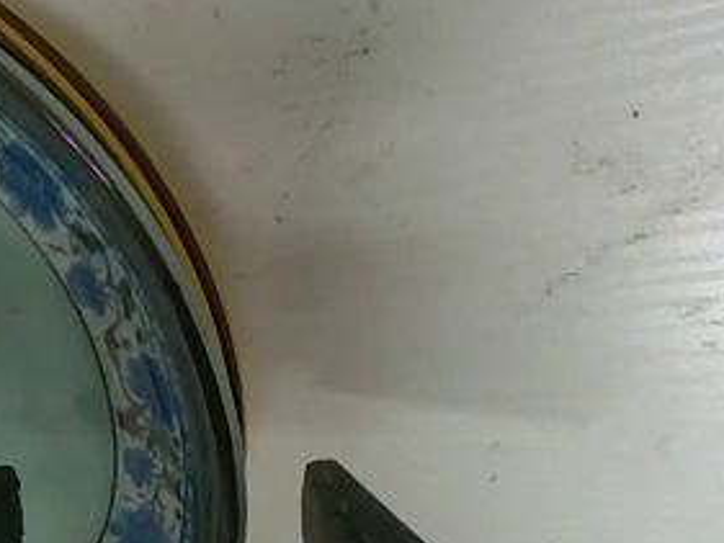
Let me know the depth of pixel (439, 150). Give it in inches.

5.8

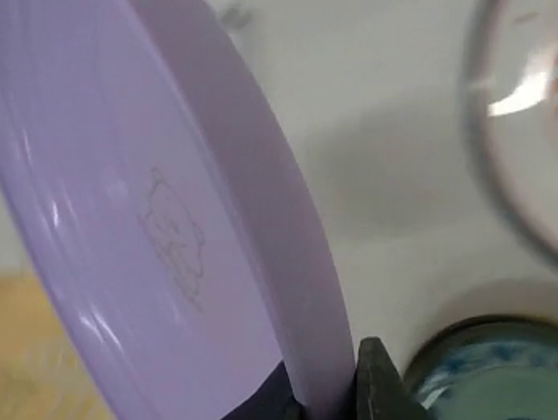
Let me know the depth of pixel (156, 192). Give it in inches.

7.2

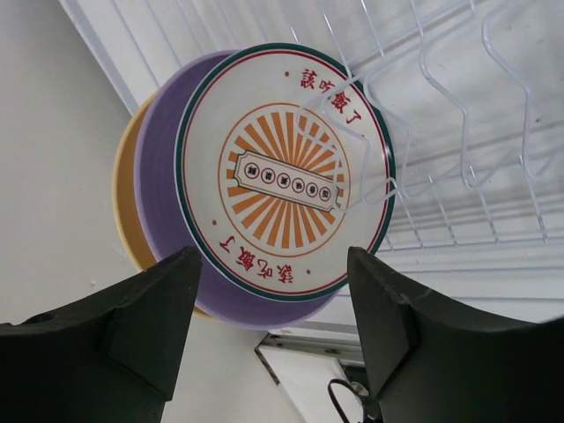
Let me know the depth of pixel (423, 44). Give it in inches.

9.6

